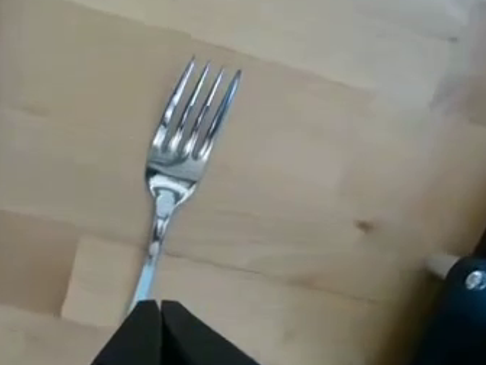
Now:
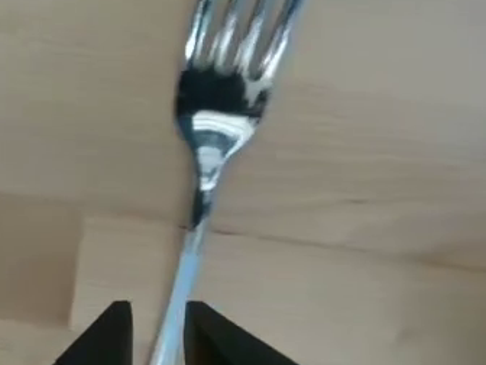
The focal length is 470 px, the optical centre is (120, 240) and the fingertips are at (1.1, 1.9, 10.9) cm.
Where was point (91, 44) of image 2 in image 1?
[94, 127]
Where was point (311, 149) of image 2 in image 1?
[229, 205]
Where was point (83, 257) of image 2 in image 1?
[76, 266]
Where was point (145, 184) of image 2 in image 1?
[121, 219]
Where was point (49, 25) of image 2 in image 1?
[67, 113]
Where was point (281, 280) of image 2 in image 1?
[208, 291]
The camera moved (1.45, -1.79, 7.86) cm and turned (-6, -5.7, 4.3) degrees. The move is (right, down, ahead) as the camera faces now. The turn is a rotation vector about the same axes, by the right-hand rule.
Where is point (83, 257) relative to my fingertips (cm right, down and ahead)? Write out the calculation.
Match in image 1: (76, 266)
Lens distortion: small
With the camera's turn undone = (76, 266) rotated by (6, 5.7, -4.3) degrees = (123, 218)
Shift in x = 123 - 83 = 40 px
Pixels from centre = 123 - 120 = 3 px
Depth = (focal length * move right - pixels from centre * move ahead) / shift = (470 * 1.45 - 3 * 7.86) / 40 = (681.5 - 23.58) / 40 = 657.92 / 40 = 16.4 cm
Right of the camera = (x - centre x) * depth / focal length = (83 - 120) * 16.4 / 470 = -1.3 cm
Down from the camera = (y - centre y) * depth / focal length = (257 - 240) * 16.4 / 470 = 0.6 cm
Offset = (right, down, depth) - fingertips = (-1.3, 0.6, 16.4) - (1.1, 1.9, 10.9) = (-2.4, -1.3, 5.5) cm
Would the fingertips close on that exact spot? no
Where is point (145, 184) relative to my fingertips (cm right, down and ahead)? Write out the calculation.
Match in image 1: (121, 219)
Lens distortion: small
With the camera's turn undone = (121, 219) rotated by (6, 5.7, -4.3) degrees = (165, 167)
Shift in x = 165 - 145 = 20 px
Pixels from centre = 165 - 120 = 45 px
Depth = (focal length * move right - pixels from centre * move ahead) / shift = (470 * 1.45 - 45 * 7.86) / 20 = (681.5 - 353.7) / 20 = 327.8 / 20 = 16.4 cm
Right of the camera = (x - centre x) * depth / focal length = (145 - 120) * 16.4 / 470 = 0.9 cm
Down from the camera = (y - centre y) * depth / focal length = (184 - 240) * 16.4 / 470 = -2.0 cm
Offset = (right, down, depth) - fingertips = (0.9, -2.0, 16.4) - (1.1, 1.9, 10.9) = (-0.2, -3.9, 5.5) cm
Would the fingertips close on that exact spot? no
